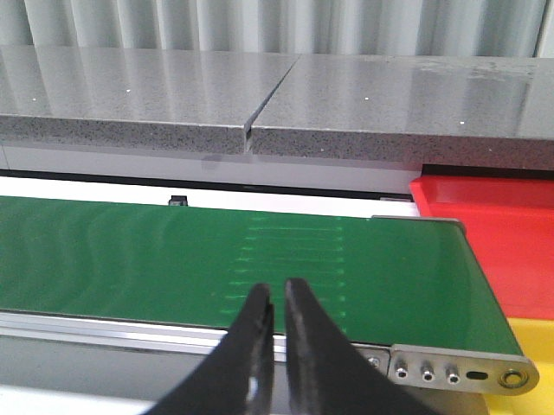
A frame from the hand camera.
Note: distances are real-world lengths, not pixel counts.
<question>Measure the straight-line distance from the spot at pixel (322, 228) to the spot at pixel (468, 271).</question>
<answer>approximately 11.6 cm</answer>
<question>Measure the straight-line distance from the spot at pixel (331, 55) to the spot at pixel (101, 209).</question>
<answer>approximately 81.0 cm</answer>
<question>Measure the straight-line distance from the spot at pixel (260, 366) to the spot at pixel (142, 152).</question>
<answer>approximately 54.8 cm</answer>
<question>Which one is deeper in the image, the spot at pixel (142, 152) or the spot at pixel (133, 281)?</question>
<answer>the spot at pixel (142, 152)</answer>
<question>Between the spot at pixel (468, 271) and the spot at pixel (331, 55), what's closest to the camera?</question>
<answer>the spot at pixel (468, 271)</answer>
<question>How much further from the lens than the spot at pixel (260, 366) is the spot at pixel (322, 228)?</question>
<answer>approximately 29.0 cm</answer>
